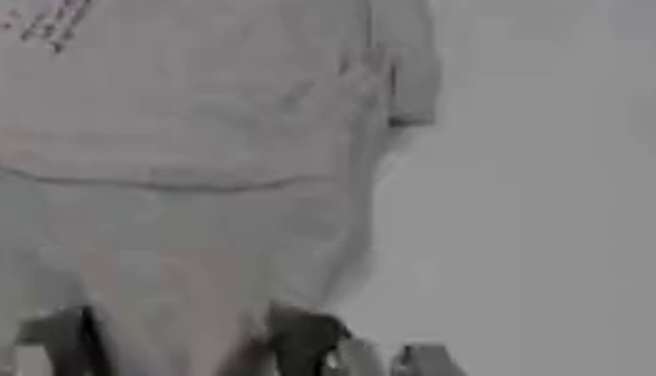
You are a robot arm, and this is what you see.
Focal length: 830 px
Find the distance between the surface at (490, 100) and the camera. Give it in m.
=> 0.415m
How far does the surface at (61, 282) lie from the point of view of this shot (m)?
=> 0.230m
closer one? the surface at (133, 310) / the surface at (559, 354)
=> The surface at (133, 310)
Give me the range from the camera to the surface at (602, 255). Give it in m.
=> 0.312m
What's the camera depth reading for the surface at (537, 78) (m)?
=> 0.450m
What is the depth value of the surface at (98, 250) (m)?
=> 0.249m
